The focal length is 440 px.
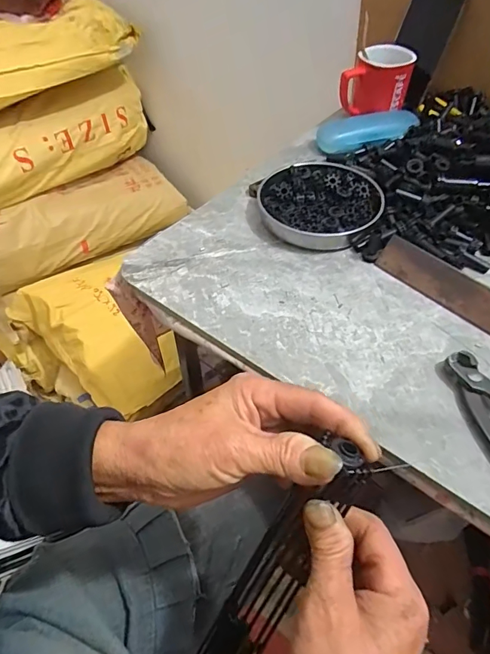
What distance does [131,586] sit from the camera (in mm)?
414

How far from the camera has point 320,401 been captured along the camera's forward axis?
247 mm

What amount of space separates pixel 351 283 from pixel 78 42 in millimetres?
905

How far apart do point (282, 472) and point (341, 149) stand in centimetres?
51.5

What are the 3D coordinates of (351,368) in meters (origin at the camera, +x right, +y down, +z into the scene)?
(0.094, 0.037, 0.383)

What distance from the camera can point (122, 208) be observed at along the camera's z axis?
1181 mm

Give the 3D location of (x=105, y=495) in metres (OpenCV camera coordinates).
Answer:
(-0.083, 0.101, 0.260)

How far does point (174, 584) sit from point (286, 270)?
1.092ft

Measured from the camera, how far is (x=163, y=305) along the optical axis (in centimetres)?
43.5

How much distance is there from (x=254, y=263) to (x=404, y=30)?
0.54 meters

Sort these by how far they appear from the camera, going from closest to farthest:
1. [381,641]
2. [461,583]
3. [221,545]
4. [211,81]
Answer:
[381,641], [221,545], [461,583], [211,81]

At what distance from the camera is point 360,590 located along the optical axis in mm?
225

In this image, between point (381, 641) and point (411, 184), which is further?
point (411, 184)

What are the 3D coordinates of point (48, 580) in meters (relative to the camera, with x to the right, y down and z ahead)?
(-0.181, 0.234, 0.402)

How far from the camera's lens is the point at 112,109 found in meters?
1.16

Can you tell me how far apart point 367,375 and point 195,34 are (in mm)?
1268

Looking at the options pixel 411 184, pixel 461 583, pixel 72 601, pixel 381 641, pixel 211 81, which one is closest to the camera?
pixel 381 641

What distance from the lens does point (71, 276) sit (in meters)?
1.07

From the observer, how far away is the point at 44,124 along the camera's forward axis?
3.376 ft

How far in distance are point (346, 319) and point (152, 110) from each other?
122.3 centimetres

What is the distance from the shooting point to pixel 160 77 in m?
1.34

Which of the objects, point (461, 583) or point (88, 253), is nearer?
point (461, 583)

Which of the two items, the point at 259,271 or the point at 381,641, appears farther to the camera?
the point at 259,271
